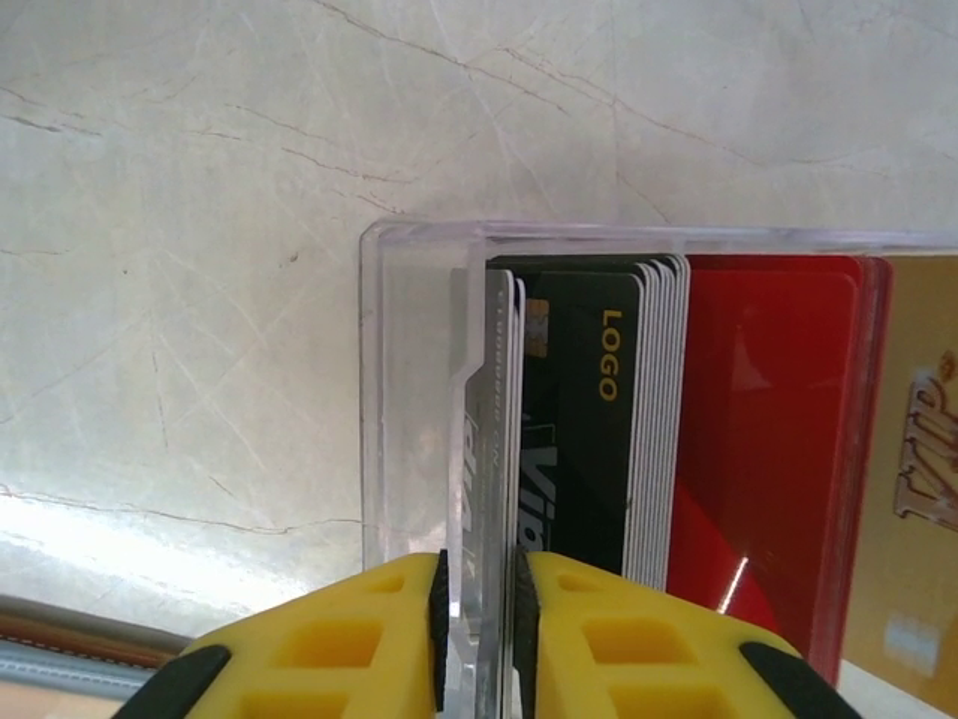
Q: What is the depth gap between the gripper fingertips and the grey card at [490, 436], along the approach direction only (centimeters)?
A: 0.9 cm
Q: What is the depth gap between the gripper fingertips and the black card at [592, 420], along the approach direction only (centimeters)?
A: 1.7 cm
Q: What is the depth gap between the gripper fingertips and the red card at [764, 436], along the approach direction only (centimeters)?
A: 1.9 cm
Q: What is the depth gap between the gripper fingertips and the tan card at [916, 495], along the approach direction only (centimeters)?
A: 2.0 cm
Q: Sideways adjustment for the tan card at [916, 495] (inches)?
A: 3.3 in right
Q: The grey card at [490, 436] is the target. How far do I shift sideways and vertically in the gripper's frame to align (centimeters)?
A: 0.1 cm right; 2.2 cm up
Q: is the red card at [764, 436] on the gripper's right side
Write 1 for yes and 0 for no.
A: 1
